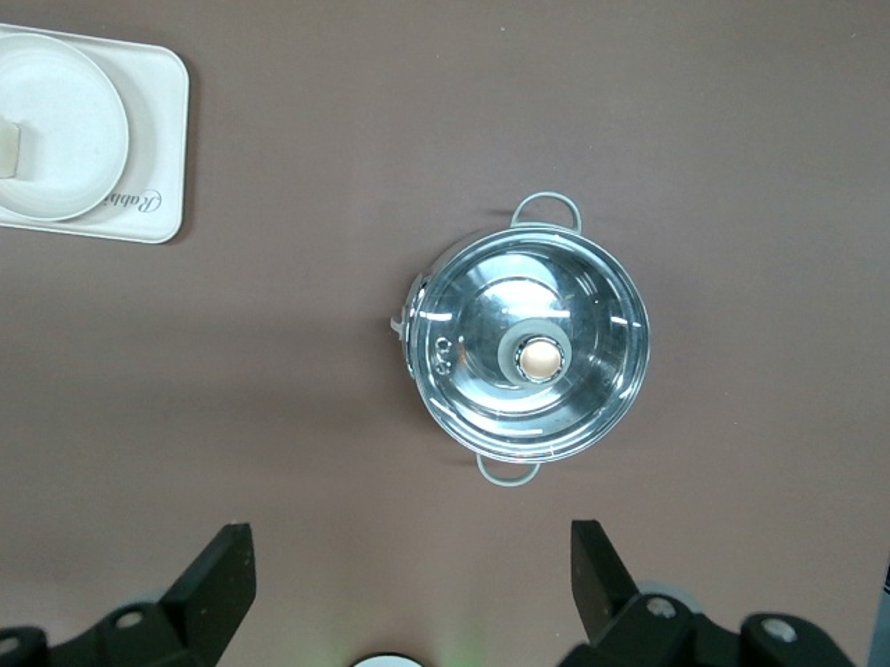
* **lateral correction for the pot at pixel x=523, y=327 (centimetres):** 8.5 to the right
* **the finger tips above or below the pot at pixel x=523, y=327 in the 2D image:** below
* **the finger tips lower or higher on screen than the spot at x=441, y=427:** lower
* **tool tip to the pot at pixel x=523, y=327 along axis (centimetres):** 34.7
